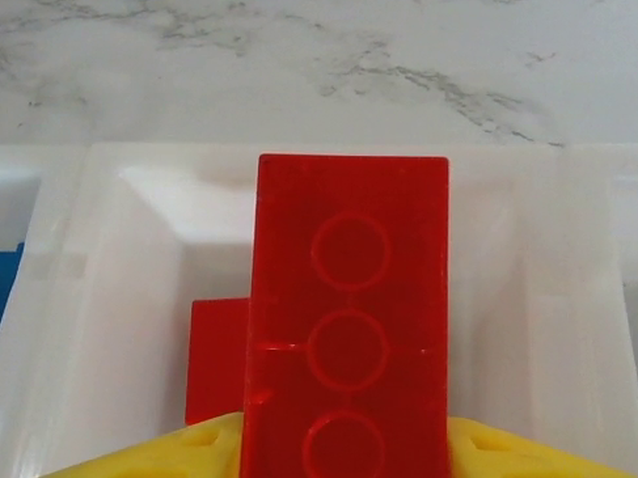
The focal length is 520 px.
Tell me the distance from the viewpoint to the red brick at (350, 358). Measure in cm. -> It's about 7.6 centimeters away.
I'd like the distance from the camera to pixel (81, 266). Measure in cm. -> Somewhere near 12.5 centimeters.
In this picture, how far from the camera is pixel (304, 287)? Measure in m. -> Depth: 0.078 meters.
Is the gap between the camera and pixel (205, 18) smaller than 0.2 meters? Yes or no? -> no
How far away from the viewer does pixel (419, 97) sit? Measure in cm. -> Roughly 22.7 centimeters from the viewpoint.
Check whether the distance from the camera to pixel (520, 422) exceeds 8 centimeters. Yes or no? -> yes
